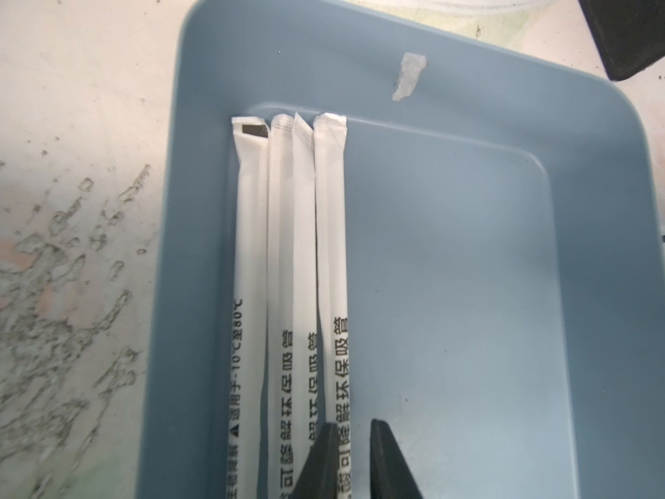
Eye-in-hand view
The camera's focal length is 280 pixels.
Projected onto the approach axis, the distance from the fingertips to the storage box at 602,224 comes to seven centimetres.
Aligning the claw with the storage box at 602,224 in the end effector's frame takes twelve centimetres right and four centimetres up.
